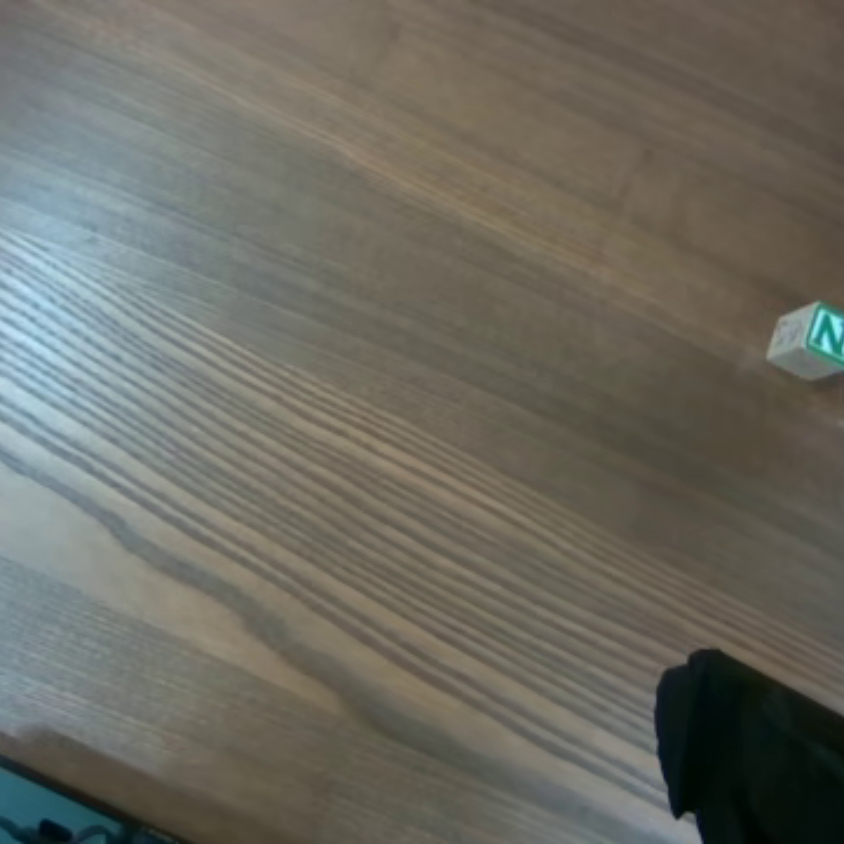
- Ignoring left-right and up-down, how far ahead of the fingers along the gripper's axis is the pale wooden football-marked cube at (814, 341) in inches? Reply in plain English.
- Approx. 12.5 inches.
- how far sideways is the pale wooden football-marked cube at (814, 341) from the tool tip
Report lengths in inches. Reply in plain English.
- 10.7 inches to the right, roughly.
